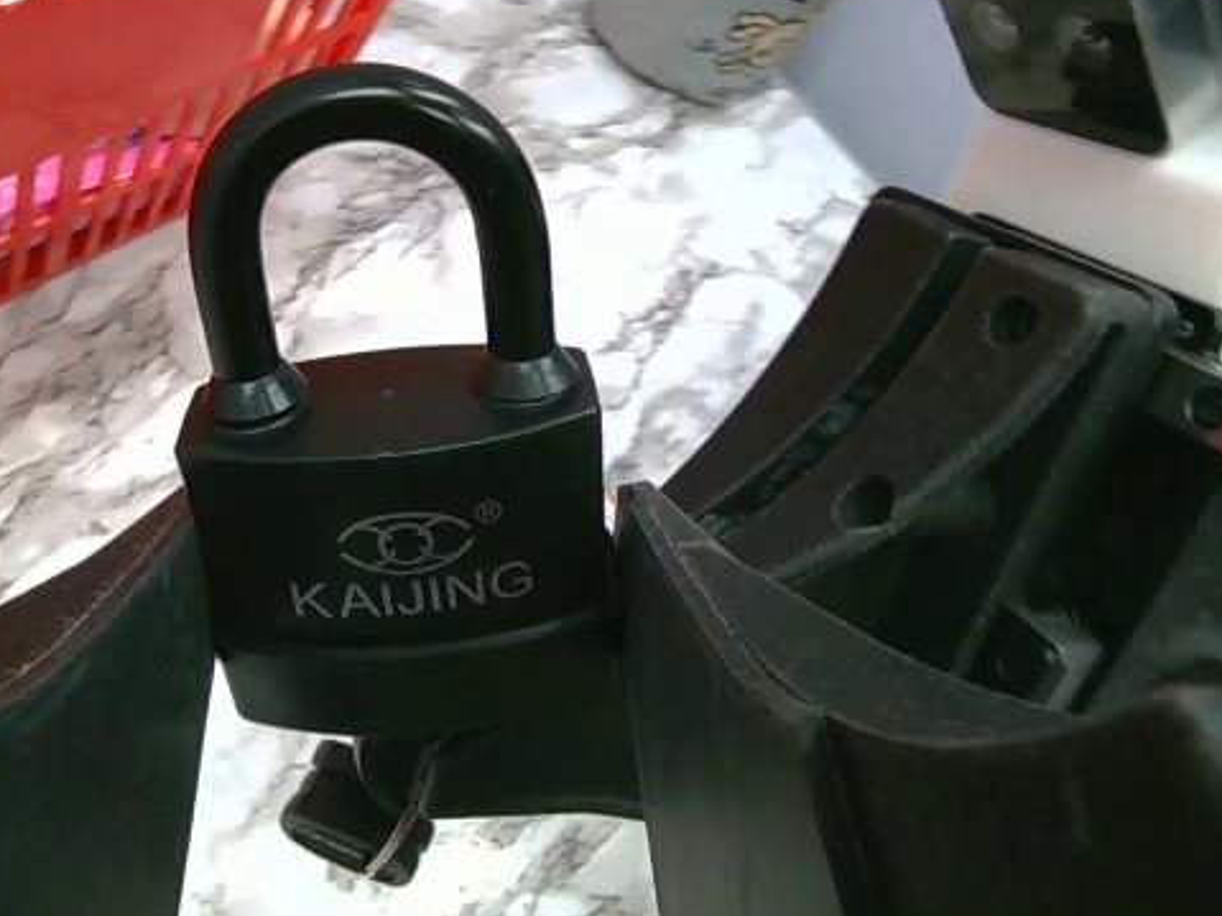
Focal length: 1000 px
### Ignore everything else; how wide is the black padlock, in m? Leave out the unit.
0.052

### What's the distance to the black padlock from the camera position, in m? Leave out the unit.
0.124

### The black padlock — how long is it, in m? Leave out the unit.
0.084

